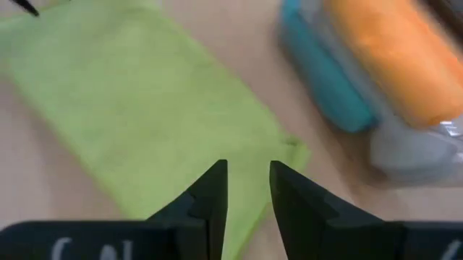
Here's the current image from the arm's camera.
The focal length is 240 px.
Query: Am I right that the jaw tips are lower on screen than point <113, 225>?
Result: no
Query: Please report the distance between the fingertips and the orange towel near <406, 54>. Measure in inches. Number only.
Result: 6.2
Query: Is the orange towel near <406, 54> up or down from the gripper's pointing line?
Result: up
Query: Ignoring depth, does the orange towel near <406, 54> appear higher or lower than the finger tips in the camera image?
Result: higher
